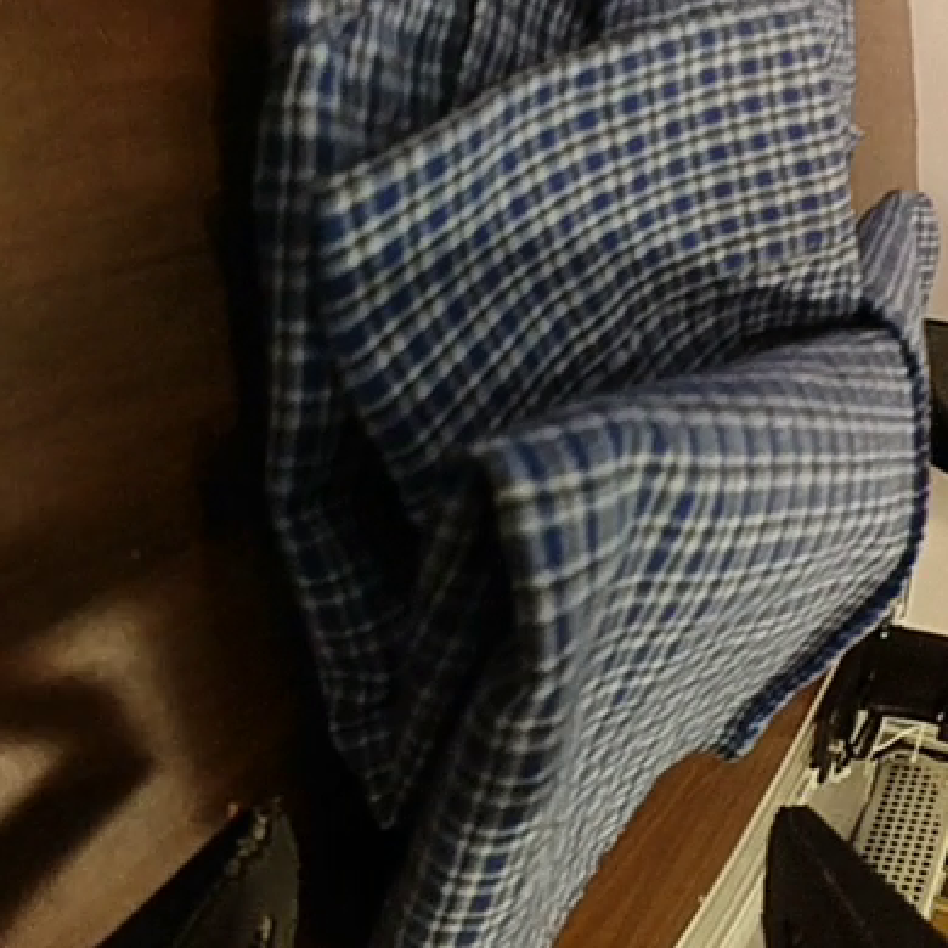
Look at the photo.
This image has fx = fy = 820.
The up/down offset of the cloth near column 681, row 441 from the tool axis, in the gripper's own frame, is 4.2 centimeters up.
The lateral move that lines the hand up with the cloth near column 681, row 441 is 1.9 centimeters to the right.
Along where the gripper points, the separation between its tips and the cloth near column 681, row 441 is 3.1 centimeters.
